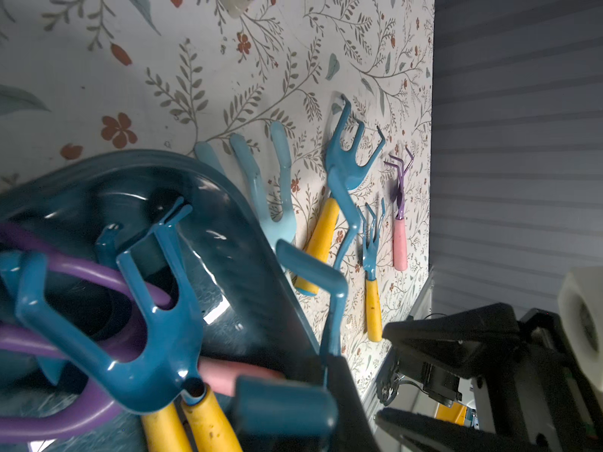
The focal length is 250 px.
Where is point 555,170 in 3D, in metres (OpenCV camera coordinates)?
(0.525, -0.108, 0.484)

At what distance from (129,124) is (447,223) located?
715mm

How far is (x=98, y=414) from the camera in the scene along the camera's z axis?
131mm

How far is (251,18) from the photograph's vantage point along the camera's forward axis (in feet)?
0.626

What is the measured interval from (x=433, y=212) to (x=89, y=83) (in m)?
0.718

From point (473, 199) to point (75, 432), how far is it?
2.397ft

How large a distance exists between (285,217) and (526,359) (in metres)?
0.197

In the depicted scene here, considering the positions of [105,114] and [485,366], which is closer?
[105,114]

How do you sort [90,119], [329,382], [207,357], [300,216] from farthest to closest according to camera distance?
[300,216]
[207,357]
[90,119]
[329,382]

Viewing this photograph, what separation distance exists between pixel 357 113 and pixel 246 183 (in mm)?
188

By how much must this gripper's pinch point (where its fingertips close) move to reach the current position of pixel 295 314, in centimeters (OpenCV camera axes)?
(-1.1, 0.8, 8.4)

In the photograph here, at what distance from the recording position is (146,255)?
0.516ft

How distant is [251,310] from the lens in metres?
0.208

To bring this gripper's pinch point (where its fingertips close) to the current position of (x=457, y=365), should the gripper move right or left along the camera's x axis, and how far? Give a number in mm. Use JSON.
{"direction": "right", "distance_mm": 110}

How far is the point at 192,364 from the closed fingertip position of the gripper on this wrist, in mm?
95

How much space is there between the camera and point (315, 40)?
24.3 centimetres

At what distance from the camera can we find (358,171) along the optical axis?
1.003 ft

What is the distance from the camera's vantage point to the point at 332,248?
1.024ft

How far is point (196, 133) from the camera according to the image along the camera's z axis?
172 millimetres

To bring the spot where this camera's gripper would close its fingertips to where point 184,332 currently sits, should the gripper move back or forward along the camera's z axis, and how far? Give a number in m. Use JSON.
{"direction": "forward", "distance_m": 0.054}

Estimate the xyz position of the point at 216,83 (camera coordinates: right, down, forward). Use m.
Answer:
(-0.057, -0.091, 0.178)

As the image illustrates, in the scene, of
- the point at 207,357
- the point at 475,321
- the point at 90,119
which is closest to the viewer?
the point at 90,119

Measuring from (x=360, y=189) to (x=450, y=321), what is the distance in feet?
0.689

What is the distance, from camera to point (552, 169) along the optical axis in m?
0.486

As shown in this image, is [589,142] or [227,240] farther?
[589,142]

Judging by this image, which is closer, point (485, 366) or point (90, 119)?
point (90, 119)

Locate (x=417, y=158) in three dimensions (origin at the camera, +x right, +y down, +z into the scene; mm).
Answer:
(240, -131, 506)
